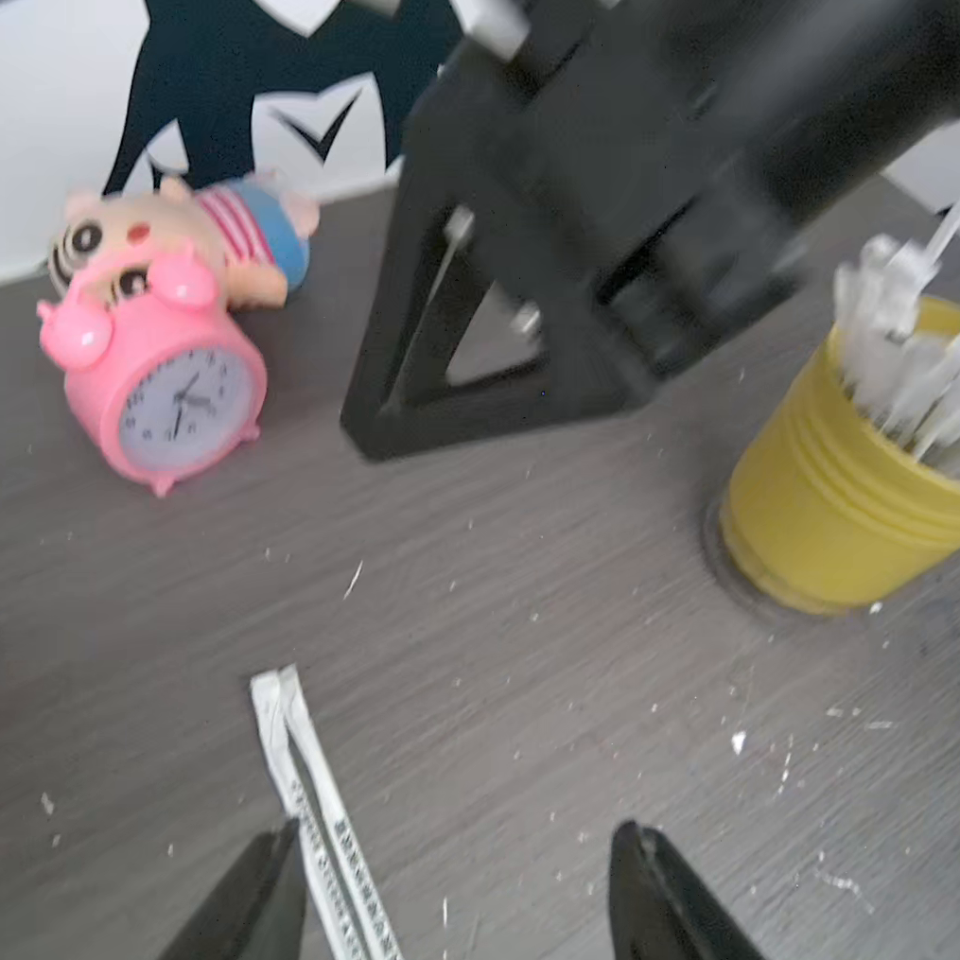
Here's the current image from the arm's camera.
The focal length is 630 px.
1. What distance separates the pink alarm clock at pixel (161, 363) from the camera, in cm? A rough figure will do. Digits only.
34
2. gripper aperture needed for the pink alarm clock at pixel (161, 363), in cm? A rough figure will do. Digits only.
10
